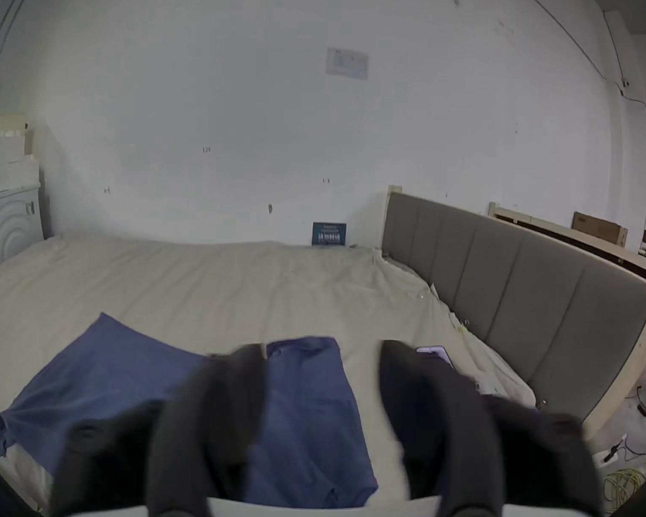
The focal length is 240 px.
In camera coordinates, the spot at (121, 313) has a depth of four hundred eighty-eight millimetres.
The spot at (403, 190) appears at a camera distance of one thousand two hundred forty-five millimetres.
The spot at (149, 165) appears at a camera distance of nine hundred seventy millimetres.
